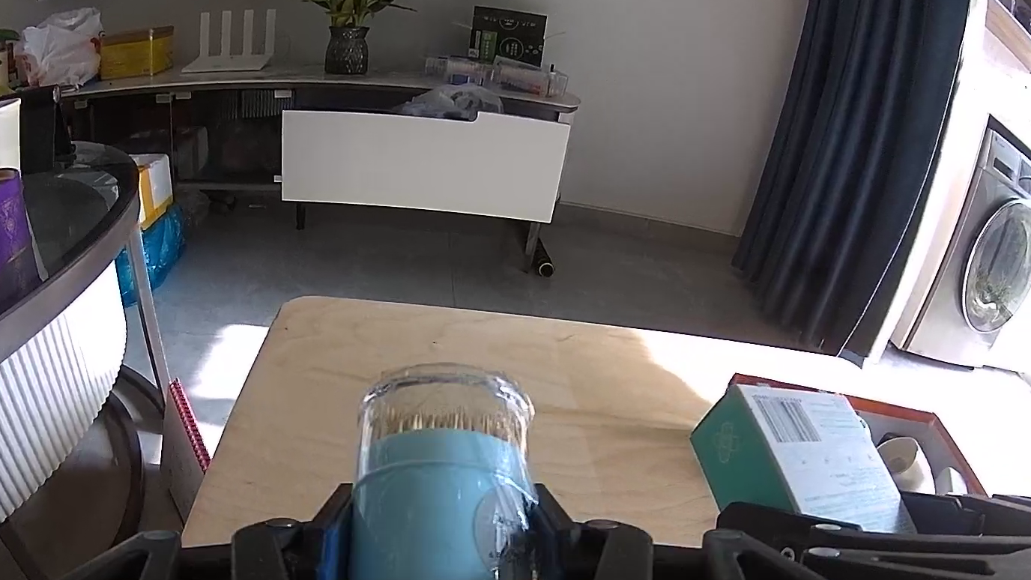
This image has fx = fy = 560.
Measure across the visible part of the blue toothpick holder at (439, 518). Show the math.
Physical size: about 3.9 cm
Opposite edges: (353, 505), (528, 506)
Size in the image = sqrt((528 - 353)^2 + (506 - 505)^2) = 175 px
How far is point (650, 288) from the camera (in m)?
1.390
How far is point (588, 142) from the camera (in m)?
1.466
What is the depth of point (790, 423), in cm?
15.4
